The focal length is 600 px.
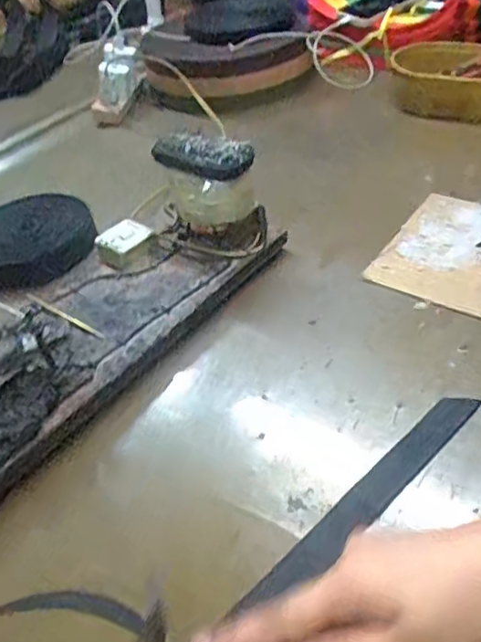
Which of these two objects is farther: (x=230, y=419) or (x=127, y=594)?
(x=230, y=419)

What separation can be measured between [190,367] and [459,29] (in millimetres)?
714

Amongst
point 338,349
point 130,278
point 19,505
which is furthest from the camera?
point 130,278

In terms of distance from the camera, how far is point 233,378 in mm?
511

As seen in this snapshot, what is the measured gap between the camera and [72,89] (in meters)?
1.129

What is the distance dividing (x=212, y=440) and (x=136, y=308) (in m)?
0.156

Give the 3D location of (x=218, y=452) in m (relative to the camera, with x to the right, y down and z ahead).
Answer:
(-0.016, 0.102, 0.467)

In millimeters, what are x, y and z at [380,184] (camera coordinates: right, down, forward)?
(218, -211, 919)

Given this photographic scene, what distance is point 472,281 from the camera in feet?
1.843

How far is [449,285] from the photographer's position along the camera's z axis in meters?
0.561

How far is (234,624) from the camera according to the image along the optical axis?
28.1 cm

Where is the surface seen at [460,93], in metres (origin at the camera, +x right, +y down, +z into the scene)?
(0.303, -0.313, 0.804)

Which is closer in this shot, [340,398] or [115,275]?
[340,398]

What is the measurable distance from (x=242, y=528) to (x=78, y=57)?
94.5 cm

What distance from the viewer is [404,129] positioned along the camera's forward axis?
2.772 feet

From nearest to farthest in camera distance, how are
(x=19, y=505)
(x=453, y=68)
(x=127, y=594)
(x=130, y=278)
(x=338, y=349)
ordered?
(x=127, y=594), (x=19, y=505), (x=338, y=349), (x=130, y=278), (x=453, y=68)

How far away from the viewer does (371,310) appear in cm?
55.2

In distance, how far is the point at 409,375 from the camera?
492 mm

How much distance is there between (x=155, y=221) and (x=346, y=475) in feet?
1.254

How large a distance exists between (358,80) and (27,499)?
0.813 meters

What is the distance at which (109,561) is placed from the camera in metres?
0.427

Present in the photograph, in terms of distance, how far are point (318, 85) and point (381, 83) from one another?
9.7 centimetres

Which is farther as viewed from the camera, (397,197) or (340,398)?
(397,197)
